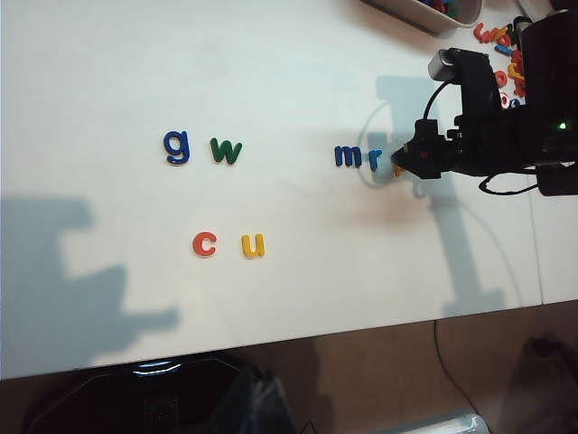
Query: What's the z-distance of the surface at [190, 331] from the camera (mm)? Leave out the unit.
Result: 393
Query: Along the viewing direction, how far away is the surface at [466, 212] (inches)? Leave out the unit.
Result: 21.8
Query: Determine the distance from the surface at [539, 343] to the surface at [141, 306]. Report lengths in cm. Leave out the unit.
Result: 154.0
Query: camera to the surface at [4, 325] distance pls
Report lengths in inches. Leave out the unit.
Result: 13.2
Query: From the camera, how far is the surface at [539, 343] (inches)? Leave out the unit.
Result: 58.2
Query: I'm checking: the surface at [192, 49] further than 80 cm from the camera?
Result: nope
